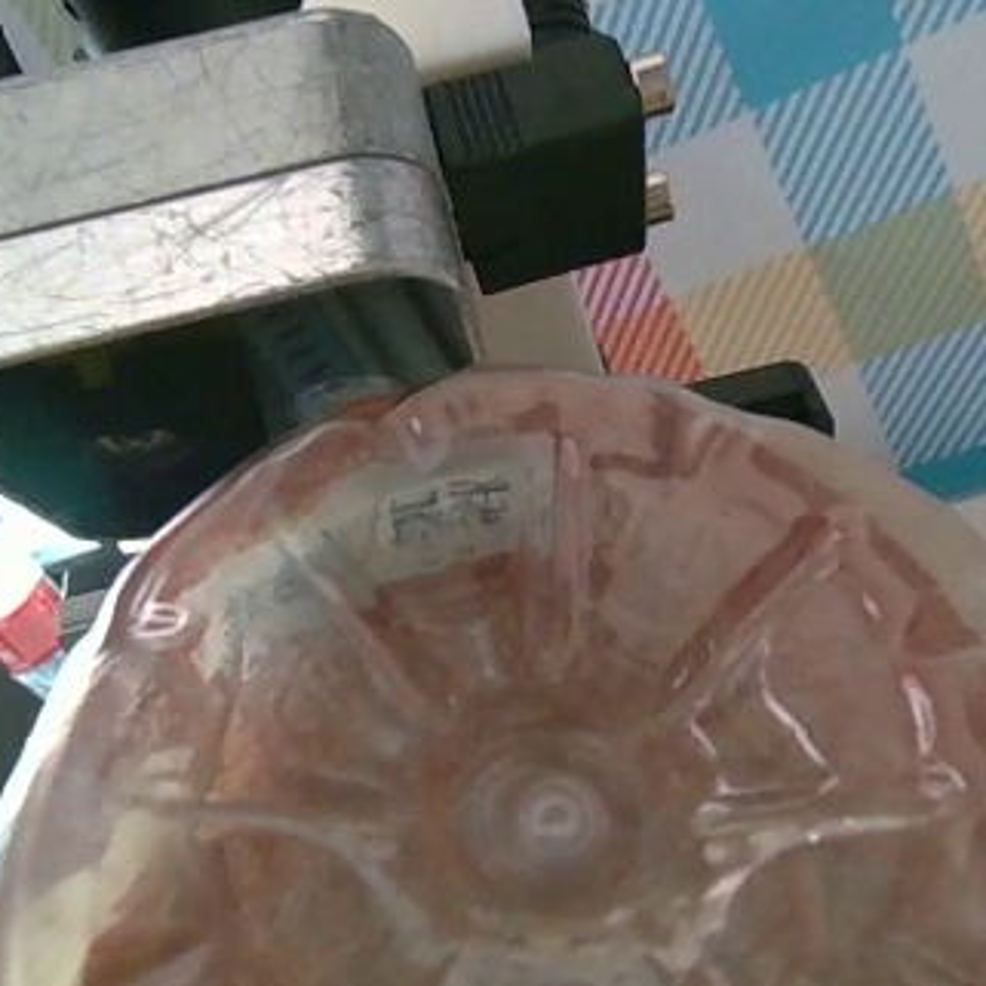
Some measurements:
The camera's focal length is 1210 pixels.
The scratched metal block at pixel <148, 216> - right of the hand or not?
No.

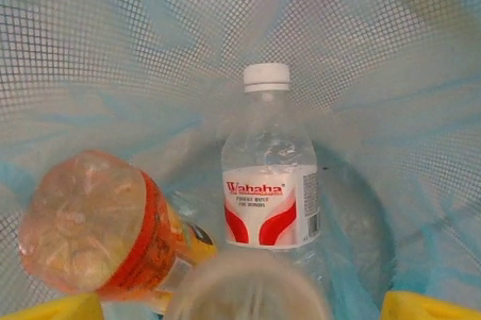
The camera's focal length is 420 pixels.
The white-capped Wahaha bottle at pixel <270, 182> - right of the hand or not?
Yes.

